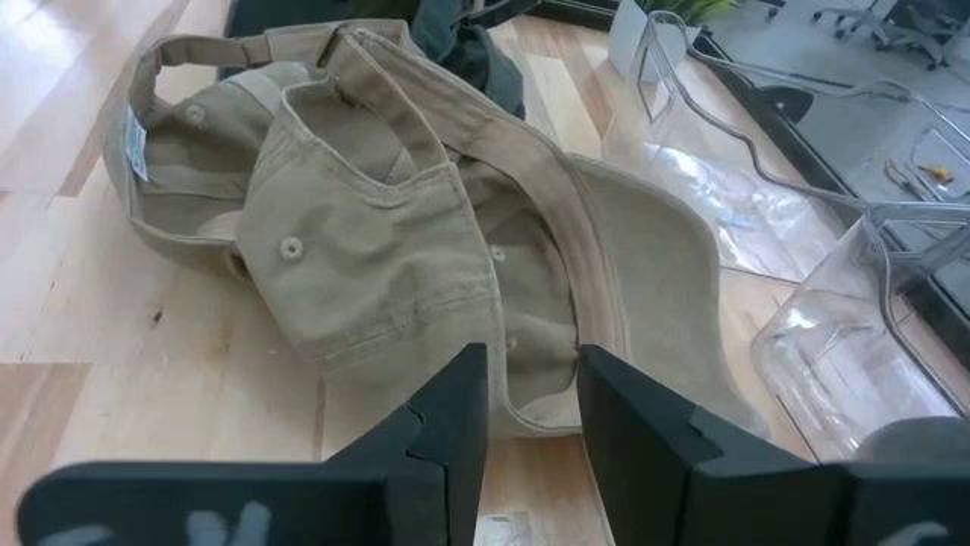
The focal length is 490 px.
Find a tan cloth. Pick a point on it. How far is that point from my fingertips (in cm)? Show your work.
Where the fingertips would meet: pixel (534, 359), depth ≈ 10.9 cm
Tan cloth: pixel (422, 234), depth ≈ 19.1 cm
Forward = object depth − fingertip depth = 19.1 − 10.9 = 8.2 cm
Right of the fingertips ≈ -3.5 cm
Down from the fingertips ≈ -3.5 cm
Straight-line distance = √(forward² + right² + down²) = √(8.2² + (-3.5)² + (-3.5)²) = 9.6 cm
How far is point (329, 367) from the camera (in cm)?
19.3
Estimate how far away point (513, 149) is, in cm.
25.8
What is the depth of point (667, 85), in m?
0.31
